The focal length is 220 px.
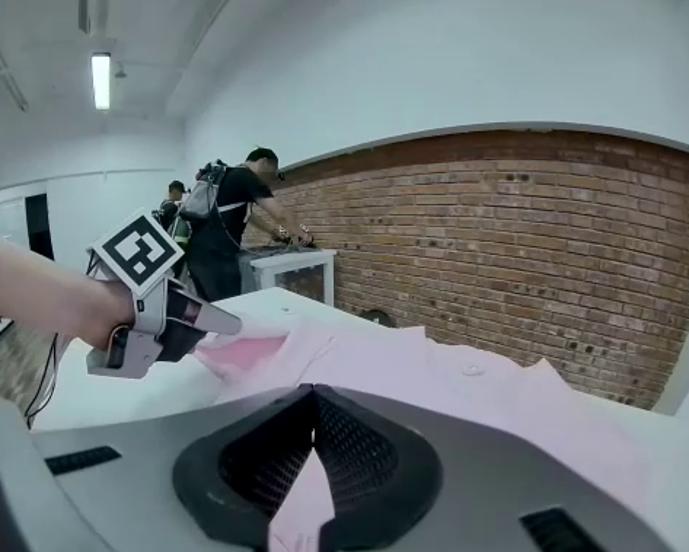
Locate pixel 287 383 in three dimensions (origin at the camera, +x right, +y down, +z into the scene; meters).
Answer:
(-0.071, 0.140, 0.261)

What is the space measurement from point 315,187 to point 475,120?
1.182 metres

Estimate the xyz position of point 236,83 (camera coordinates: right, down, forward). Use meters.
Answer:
(-1.128, -2.177, 1.814)

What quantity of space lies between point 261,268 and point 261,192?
43.3 cm

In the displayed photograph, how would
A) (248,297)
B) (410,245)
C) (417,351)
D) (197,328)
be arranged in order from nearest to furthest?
(197,328), (417,351), (248,297), (410,245)

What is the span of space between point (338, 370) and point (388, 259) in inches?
46.80

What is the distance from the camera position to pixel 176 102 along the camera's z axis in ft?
7.877

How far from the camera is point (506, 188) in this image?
0.945m

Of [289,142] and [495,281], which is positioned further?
[289,142]

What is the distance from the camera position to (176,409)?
19.4 centimetres

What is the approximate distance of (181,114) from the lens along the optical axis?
275.3cm

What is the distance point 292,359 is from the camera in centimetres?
31.7

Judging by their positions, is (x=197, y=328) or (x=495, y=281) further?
(x=495, y=281)

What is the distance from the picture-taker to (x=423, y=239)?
4.146ft

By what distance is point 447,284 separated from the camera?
1.225 m

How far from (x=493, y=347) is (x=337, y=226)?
50.43 inches

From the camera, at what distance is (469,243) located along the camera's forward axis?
1.114 metres

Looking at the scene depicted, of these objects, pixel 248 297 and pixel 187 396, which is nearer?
pixel 187 396

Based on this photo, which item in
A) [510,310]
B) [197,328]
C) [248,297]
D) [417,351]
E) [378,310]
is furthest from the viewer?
[378,310]

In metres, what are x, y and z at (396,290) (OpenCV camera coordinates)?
(0.342, 0.094, 1.428)

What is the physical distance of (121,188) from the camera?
2.375 meters

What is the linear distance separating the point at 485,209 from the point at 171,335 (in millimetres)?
1303

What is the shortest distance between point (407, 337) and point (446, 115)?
1.123 metres
